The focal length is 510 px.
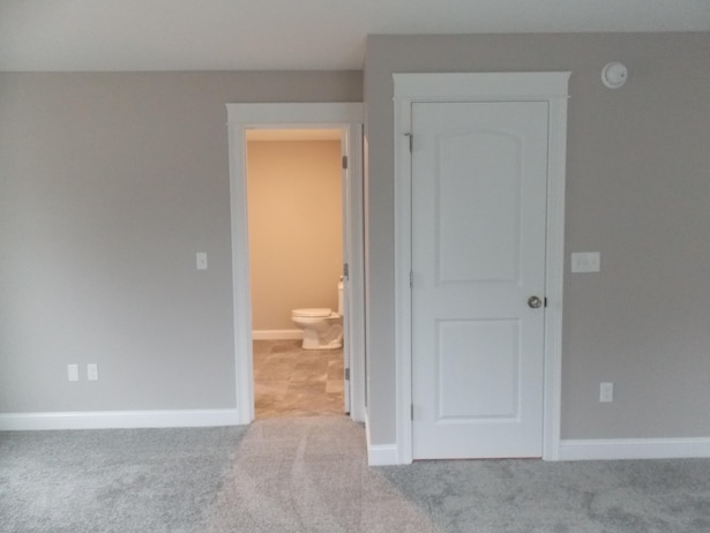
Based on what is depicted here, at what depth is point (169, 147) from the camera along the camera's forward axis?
321cm

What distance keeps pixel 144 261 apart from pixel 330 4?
6.46ft

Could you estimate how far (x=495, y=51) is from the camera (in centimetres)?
264

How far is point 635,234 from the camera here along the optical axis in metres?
2.78

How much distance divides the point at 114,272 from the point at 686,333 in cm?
344

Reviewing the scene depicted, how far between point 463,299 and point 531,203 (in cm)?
62

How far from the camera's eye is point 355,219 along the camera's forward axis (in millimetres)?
3303

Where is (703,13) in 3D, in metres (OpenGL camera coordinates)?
(1.66, 1.21, -2.44)

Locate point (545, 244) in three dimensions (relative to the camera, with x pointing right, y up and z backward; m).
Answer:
(1.02, 0.12, -2.73)

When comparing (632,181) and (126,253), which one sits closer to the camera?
(632,181)

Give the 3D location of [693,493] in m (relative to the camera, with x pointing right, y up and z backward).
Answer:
(1.67, -1.12, -2.51)

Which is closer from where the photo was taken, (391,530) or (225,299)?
(391,530)

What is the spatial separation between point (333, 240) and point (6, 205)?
10.8ft

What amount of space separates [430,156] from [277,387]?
2.40 metres

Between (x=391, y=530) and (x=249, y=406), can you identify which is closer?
(x=391, y=530)

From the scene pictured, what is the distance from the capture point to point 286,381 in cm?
431

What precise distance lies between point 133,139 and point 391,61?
171cm

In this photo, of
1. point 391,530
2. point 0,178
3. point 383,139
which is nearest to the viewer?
point 391,530

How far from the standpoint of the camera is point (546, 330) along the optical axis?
2.77m

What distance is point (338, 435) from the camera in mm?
3185

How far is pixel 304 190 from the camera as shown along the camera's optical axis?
577cm

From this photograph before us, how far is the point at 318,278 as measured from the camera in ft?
19.2

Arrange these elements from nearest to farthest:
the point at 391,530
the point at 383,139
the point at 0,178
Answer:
the point at 391,530
the point at 383,139
the point at 0,178
